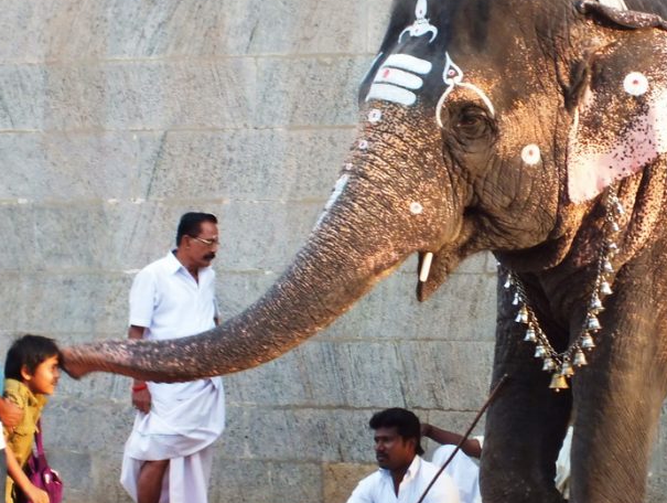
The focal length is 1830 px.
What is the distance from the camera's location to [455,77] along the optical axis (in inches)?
221

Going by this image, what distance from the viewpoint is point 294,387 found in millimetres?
8567

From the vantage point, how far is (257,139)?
28.1 ft

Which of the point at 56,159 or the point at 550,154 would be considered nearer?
the point at 550,154

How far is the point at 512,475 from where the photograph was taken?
6.41m

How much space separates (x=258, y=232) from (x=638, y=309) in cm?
292

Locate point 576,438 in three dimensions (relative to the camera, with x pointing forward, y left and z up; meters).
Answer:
(6.06, -0.81, -0.62)

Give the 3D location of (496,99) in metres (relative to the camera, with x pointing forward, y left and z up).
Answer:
(5.64, -0.50, 0.47)

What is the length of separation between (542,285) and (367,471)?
2.46 metres

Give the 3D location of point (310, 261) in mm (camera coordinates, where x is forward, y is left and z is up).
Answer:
(5449, 69, -31)

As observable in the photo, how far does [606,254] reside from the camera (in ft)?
19.4

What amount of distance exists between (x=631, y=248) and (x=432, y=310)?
8.01 ft

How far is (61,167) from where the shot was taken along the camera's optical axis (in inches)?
350

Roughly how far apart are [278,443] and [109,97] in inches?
72.2

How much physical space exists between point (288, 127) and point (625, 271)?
2.85 meters

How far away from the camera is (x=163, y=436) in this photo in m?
8.21

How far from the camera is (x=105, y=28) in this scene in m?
8.81

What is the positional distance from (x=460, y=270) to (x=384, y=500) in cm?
167

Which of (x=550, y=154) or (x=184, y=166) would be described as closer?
(x=550, y=154)

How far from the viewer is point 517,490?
6.40 metres

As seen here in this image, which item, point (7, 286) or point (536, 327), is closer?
point (536, 327)
